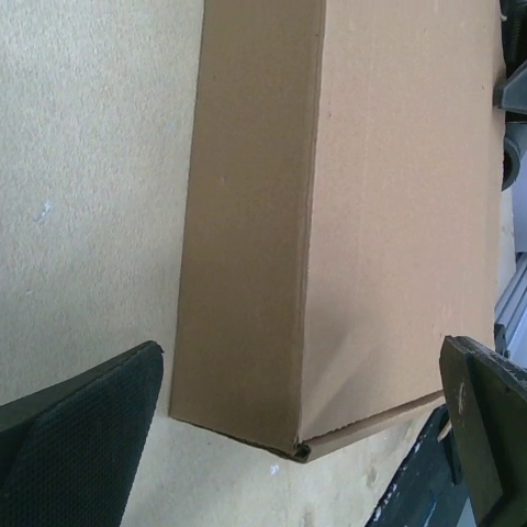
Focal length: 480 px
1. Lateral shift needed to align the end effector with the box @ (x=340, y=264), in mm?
10 mm to the right to line up with the box @ (x=340, y=264).
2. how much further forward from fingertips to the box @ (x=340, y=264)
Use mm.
27 mm in the pointing direction.
